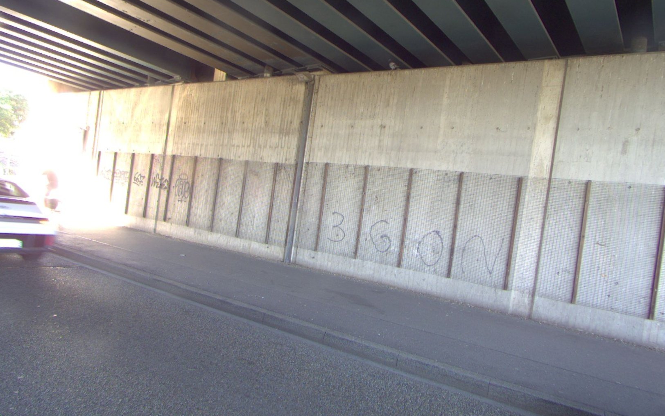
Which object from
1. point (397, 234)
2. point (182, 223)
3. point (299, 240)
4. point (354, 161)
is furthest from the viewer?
point (182, 223)

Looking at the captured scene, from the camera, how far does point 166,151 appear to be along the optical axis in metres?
13.0

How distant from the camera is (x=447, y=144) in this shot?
8.06 metres

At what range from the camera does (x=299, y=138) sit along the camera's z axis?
1007 centimetres

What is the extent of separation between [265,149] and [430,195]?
465 centimetres

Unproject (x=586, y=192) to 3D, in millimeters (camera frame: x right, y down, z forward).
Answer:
(4267, -251, 6694)

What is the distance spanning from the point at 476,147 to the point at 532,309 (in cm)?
303

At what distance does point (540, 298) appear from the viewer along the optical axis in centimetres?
692

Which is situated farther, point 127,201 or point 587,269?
point 127,201

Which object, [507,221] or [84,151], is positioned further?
[84,151]

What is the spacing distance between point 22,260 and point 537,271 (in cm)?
939

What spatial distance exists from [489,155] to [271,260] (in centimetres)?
563

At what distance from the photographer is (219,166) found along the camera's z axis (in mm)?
11496

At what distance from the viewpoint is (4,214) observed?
6.29 m

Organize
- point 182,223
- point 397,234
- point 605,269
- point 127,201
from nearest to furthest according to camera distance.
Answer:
point 605,269 < point 397,234 < point 182,223 < point 127,201

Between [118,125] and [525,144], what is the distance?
13.2 metres

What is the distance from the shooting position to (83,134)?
50.9 ft

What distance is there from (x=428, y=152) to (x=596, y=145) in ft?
9.52

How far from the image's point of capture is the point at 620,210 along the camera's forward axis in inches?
253

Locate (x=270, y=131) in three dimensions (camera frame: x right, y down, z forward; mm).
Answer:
(-1623, -1909, 10642)

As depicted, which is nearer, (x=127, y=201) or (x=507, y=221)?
(x=507, y=221)

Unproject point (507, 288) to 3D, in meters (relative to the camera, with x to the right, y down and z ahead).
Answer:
(3.17, 1.40, 7.20)

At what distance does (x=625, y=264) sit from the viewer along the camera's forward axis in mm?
6335
